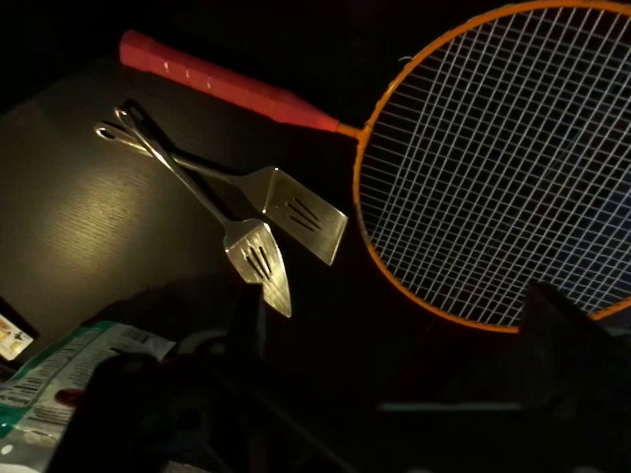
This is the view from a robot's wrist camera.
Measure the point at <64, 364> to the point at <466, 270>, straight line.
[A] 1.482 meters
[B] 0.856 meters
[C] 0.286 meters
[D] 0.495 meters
D
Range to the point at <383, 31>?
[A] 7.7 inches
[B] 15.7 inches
B
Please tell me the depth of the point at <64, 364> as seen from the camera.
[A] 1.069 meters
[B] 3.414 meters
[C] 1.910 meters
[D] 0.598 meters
D
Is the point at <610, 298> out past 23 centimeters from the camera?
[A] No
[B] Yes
B
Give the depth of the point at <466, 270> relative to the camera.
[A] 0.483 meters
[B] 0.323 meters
A
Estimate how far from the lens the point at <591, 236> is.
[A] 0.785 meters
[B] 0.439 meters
B
